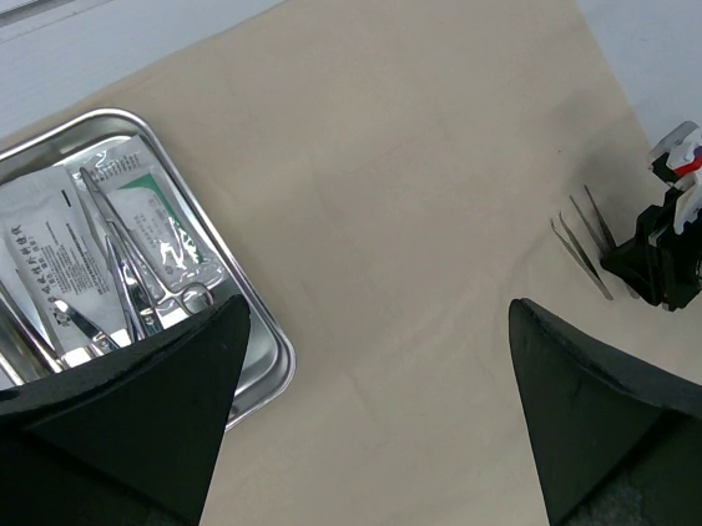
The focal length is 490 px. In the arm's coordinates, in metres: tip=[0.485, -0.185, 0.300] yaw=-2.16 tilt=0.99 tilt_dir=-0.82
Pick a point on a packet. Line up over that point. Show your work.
Packet: pixel (51, 244)
Where the gripper would land: (285, 291)
Error right in the picture ≈ -0.167 m
Error up in the picture ≈ 0.032 m
Picture right, in the arm's axes = (cos(yaw), sin(yaw)) = (cos(-2.16), sin(-2.16)) = (-0.556, -0.831)
Picture up, in the arm's axes = (-sin(yaw), cos(yaw)) = (0.831, -0.556)
Move = error right * picture right + error up * picture up = -0.167 * (-0.556, -0.831) + 0.032 * (0.831, -0.556) = (0.119, 0.121) m
New position = tip + move = (0.485, -0.185) + (0.119, 0.121) = (0.604, -0.064) m
Distance to move = sqrt(0.119^2 + 0.121^2) = 0.170 m
Lined up before moving (within 0.02 m)? 0.170 >= 0.02, so no
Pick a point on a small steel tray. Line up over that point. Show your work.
Small steel tray: pixel (269, 363)
Where the gripper would land: (285, 291)
Error right in the picture ≈ -0.011 m
Error up in the picture ≈ -0.057 m
Picture right, in the arm's axes = (cos(yaw), sin(yaw)) = (cos(-2.16), sin(-2.16)) = (-0.556, -0.831)
Picture up, in the arm's axes = (-sin(yaw), cos(yaw)) = (0.831, -0.556)
Move = error right * picture right + error up * picture up = -0.011 * (-0.556, -0.831) + (-0.057) * (0.831, -0.556) = (-0.041, 0.041) m
New position = tip + move = (0.485, -0.185) + (-0.041, 0.041) = (0.444, -0.144) m
Distance to move = sqrt((-0.041)^2 + 0.041^2) = 0.058 m
Lined up before moving (within 0.02 m)? 0.058 >= 0.02, so no
